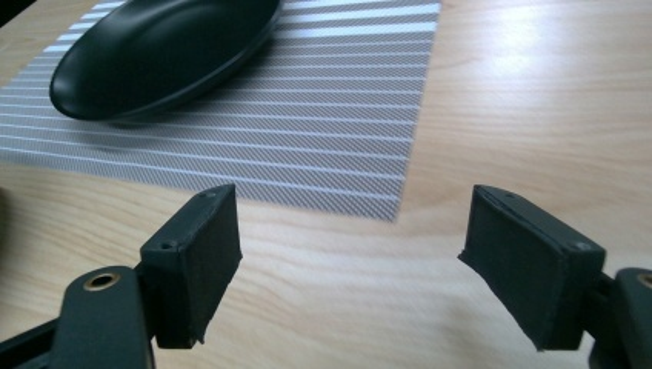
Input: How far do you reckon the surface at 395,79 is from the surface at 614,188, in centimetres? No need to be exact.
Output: 13 centimetres.
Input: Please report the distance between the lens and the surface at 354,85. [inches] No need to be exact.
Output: 9 inches.
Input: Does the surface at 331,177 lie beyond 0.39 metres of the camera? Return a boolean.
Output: False
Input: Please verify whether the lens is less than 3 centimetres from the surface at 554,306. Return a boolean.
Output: False
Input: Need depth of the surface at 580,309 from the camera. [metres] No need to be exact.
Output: 0.07 metres.
